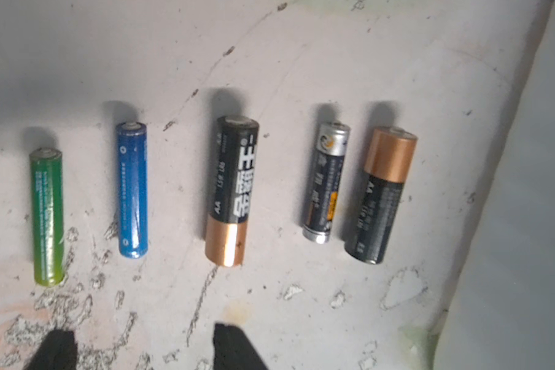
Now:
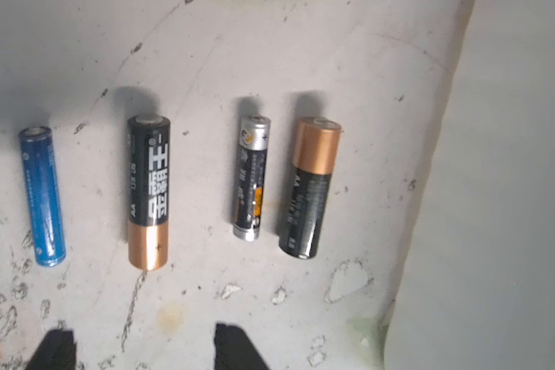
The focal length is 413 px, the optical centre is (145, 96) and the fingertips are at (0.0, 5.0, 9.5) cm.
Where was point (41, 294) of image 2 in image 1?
[117, 285]
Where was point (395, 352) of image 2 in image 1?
[445, 362]
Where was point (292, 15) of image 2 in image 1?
[375, 26]
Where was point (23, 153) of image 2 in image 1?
[119, 146]
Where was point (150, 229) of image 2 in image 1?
[231, 227]
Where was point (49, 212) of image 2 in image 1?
[138, 205]
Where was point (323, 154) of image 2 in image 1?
[397, 162]
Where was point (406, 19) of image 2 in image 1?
[480, 37]
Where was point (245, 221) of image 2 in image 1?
[318, 224]
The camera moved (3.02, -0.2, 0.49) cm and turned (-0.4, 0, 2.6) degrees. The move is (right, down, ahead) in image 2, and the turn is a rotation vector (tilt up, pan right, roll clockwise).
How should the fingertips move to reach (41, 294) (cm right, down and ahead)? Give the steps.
Match in image 1: (117, 285)
Lens distortion: small
Without the rotation = (117, 285) rotated by (0.4, 0, -2.6) degrees = (126, 283)
Shift in x = 126 - 41 = 85 px
Pixels from centre = 126 - 145 = -19 px
Depth = (focal length × move right - pixels from centre × move ahead) / shift = (413 × 3.02 - (-19) × 0.49) / 85 = (1247.26 - (-9.31)) / 85 = 1256.57 / 85 = 14.8 cm
Right of the camera ≈ -3.7 cm
Down from the camera ≈ 6.6 cm
From the fingertips = (right, down, depth) - fingertips = (-3.7, 6.6, 14.8) - (0.0, 5.0, 9.5) = (-3.7, 1.6, 5.3) cm
If I closed now, would that point be between the fingertips? no
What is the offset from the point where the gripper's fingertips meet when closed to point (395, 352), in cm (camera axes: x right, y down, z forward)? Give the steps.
Match in image 1: (445, 362)
Lens distortion: small
Without the rotation = (445, 362) rotated by (0.4, 0, -2.6) degrees = (455, 344)
Shift in x = 455 - 395 = 60 px
Pixels from centre = 455 - 145 = 310 px
Depth = (focal length × move right - pixels from centre × move ahead) / shift = (413 × 3.02 - 310 × 0.49) / 60 = (1247.26 - 151.9) / 60 = 1095.36 / 60 = 18.3 cm
Right of the camera ≈ 11.1 cm
Down from the camera ≈ 10.6 cm
From the fingertips = (right, down, depth) - fingertips = (11.1, 10.6, 18.3) - (0.0, 5.0, 9.5) = (11.1, 5.6, 8.8) cm
If I closed now, would that point be between the fingertips? no
